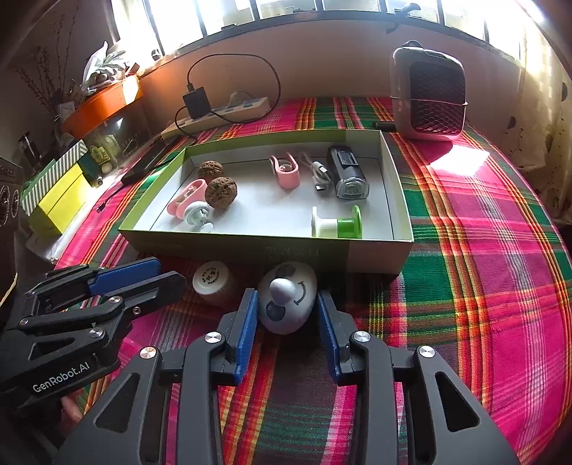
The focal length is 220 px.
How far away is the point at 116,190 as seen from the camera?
31.9 cm

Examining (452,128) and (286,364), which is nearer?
(286,364)

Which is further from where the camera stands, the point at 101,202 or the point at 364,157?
the point at 101,202

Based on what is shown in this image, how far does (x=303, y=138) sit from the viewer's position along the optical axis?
0.22 m

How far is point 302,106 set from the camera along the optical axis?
0.39m

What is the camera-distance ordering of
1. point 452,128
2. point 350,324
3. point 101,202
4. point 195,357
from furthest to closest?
1. point 101,202
2. point 452,128
3. point 350,324
4. point 195,357

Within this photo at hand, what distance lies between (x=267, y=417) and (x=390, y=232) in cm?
14.9

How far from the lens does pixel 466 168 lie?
0.19m

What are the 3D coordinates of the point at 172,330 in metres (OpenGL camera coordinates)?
(-0.081, -0.065, -0.135)

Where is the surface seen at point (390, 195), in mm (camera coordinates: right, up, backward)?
(87, 37, -165)

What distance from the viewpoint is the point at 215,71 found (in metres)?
0.40

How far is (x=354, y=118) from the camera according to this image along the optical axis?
0.31 m

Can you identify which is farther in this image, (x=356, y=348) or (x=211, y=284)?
(x=211, y=284)

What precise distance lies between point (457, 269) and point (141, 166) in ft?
1.53

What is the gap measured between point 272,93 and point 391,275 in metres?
0.49

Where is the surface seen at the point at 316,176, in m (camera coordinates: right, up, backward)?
(0.030, 0.058, -0.196)

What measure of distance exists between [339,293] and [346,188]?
87 millimetres

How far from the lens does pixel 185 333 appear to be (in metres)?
0.13

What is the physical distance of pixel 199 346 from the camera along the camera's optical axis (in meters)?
0.07

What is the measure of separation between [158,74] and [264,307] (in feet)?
2.18

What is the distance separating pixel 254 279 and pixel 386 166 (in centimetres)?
14.7

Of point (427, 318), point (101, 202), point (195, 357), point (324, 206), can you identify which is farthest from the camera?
point (101, 202)

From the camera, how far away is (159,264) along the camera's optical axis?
145mm
